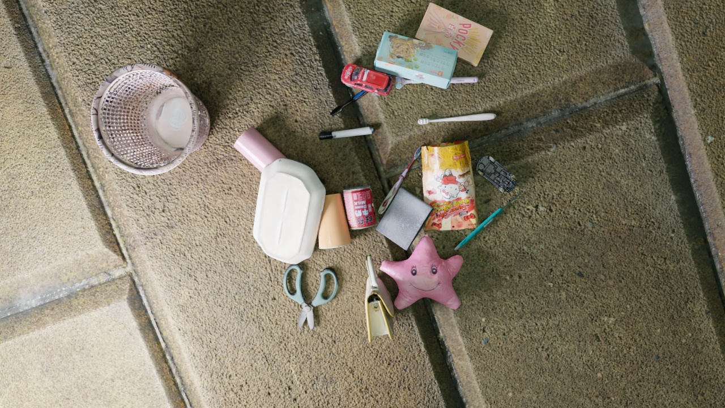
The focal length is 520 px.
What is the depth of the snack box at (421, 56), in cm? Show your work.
Endpoints: (377, 49), (454, 70)
Real size ≈ 17.8 cm
Size in pixels = √((454 − 377)² + (70 − 49)²) = 80 px
Distance from the camera = focal length × real size ÷ size in pixels = 520 × 17.8 ÷ 80 = 115.7 cm
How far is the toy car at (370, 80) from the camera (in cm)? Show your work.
Endpoints: (341, 72), (392, 87)
Real size ≈ 12.0 cm
Size in pixels = √((392 − 341)² + (87 − 72)²) = 53 px
Distance from the camera = focal length × real size ÷ size in pixels = 520 × 12.0 ÷ 53 = 117.7 cm
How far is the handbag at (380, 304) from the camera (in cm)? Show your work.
Endpoints: (370, 255), (378, 336)
Real size ≈ 18.6 cm
Size in pixels = √((378 − 370)² + (336 − 255)²) = 81 px
Distance from the camera = focal length × real size ÷ size in pixels = 520 × 18.6 ÷ 81 = 119.4 cm
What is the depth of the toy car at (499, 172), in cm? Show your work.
Endpoints: (479, 160), (513, 189)
Real size ≈ 10.4 cm
Size in pixels = √((513 − 479)² + (189 − 160)²) = 45 px
Distance from the camera = focal length × real size ÷ size in pixels = 520 × 10.4 ÷ 45 = 120.2 cm
